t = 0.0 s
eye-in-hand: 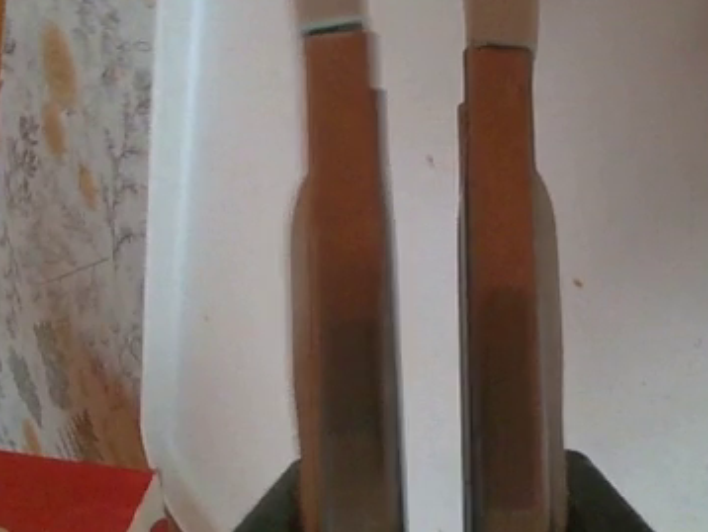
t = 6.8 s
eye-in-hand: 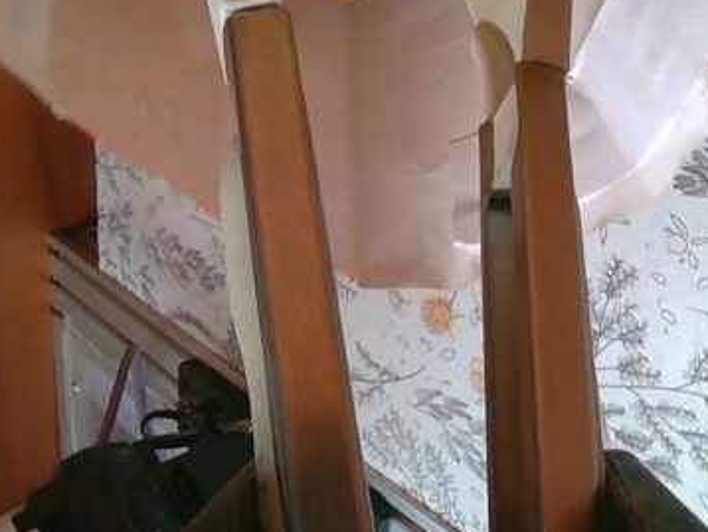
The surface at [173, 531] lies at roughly 16 inches from the camera.
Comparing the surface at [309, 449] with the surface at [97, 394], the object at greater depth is the surface at [97, 394].
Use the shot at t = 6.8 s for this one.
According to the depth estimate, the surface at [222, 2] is 4 inches from the camera.
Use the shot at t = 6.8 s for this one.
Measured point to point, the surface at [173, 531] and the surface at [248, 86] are 14 inches apart.
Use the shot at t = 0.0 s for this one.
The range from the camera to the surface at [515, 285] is 3 inches.
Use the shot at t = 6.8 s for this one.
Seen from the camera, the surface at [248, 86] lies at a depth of 4 inches.
